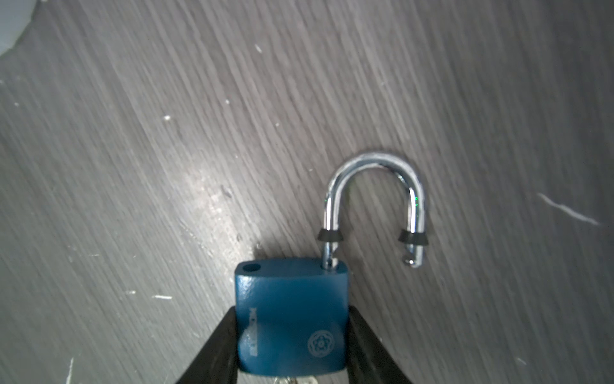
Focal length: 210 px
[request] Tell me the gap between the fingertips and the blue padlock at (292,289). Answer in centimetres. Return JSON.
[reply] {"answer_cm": 2.4}
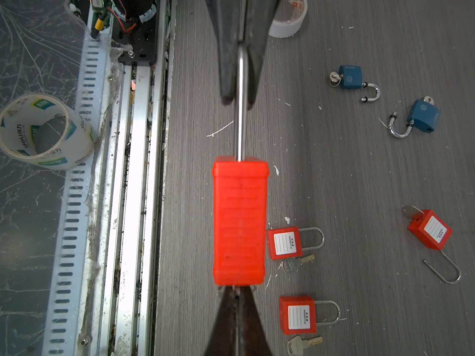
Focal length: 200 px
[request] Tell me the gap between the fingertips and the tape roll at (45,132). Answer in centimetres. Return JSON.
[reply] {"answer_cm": 36.9}
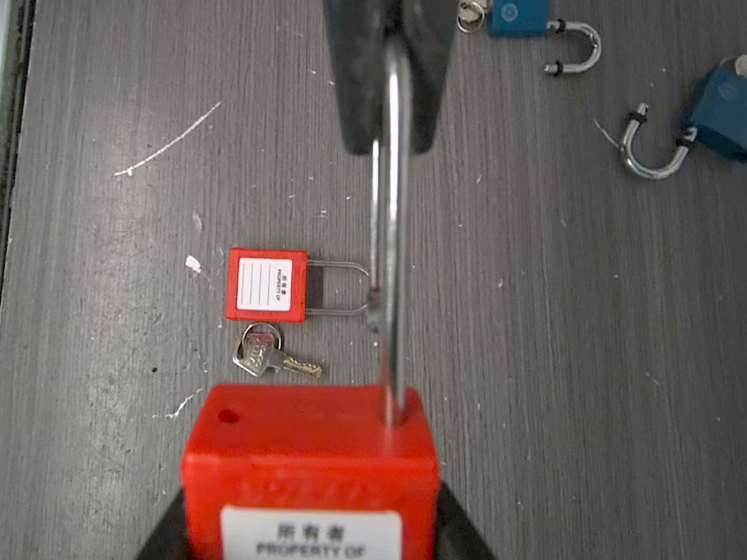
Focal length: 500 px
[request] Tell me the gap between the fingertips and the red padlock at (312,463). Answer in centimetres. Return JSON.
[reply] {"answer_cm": 2.9}
